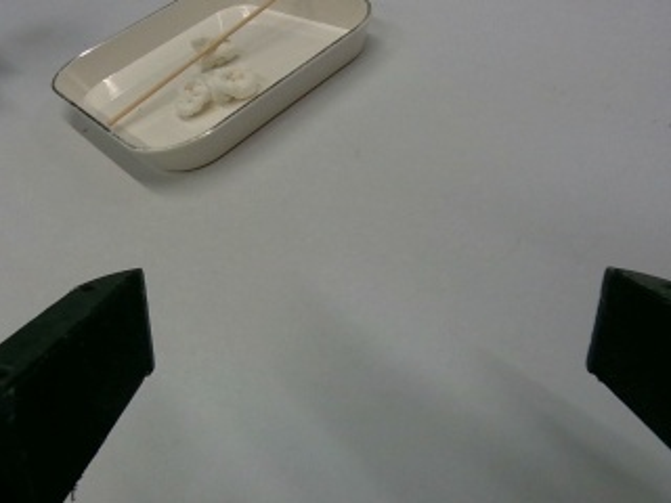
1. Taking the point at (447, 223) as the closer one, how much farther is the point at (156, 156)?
About 3.7 cm
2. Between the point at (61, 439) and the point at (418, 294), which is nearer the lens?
The point at (61, 439)
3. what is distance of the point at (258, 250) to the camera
About 16.8 cm
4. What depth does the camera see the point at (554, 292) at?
About 13.4 cm
